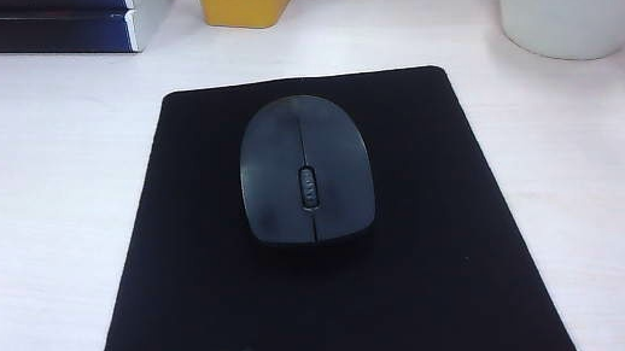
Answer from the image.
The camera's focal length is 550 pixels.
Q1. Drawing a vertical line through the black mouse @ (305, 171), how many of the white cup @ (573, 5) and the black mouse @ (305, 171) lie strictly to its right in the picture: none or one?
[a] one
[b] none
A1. a

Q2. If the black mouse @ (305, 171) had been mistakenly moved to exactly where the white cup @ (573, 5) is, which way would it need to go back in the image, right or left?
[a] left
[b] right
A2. a

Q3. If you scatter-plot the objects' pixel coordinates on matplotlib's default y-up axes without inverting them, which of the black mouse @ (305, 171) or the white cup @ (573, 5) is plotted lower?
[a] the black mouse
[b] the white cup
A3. b

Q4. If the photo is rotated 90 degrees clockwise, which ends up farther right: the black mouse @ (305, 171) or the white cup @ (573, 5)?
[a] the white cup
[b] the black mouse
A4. a

